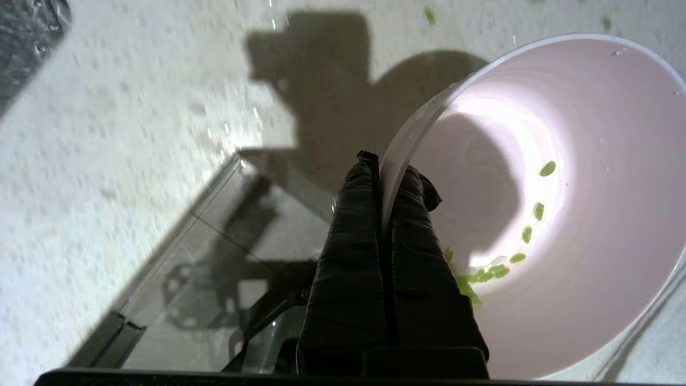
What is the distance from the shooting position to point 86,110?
19.0 centimetres

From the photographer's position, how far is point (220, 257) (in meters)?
0.231

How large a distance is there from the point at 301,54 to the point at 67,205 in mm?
159

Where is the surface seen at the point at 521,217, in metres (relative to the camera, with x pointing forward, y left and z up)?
(0.173, -0.088, -0.009)

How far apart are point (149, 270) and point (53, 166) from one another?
7.8 cm

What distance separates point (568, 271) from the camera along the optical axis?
16.2 cm

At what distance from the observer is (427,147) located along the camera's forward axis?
161mm

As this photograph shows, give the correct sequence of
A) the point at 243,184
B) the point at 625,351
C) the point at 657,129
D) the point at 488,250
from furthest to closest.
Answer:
1. the point at 625,351
2. the point at 243,184
3. the point at 488,250
4. the point at 657,129

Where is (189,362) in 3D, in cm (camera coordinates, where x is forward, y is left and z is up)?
(24.4, 10.7, -11.5)

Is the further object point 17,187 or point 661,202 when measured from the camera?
point 17,187

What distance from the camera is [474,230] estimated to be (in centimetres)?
17.4

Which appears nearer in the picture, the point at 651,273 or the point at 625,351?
the point at 651,273

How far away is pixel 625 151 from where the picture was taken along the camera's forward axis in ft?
0.482

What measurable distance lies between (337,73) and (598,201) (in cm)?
15.5

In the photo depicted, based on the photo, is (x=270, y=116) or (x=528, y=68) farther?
(x=270, y=116)

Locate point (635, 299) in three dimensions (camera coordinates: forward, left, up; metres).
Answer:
(0.144, -0.121, -0.042)

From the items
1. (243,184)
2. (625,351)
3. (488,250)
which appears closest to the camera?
(488,250)

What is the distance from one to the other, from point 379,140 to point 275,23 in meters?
0.095

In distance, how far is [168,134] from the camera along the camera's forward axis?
20.2 centimetres

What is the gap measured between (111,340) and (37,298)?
1.94 inches

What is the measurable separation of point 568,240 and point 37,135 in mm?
276

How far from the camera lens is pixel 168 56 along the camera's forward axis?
194 millimetres

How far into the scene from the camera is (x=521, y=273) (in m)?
0.172
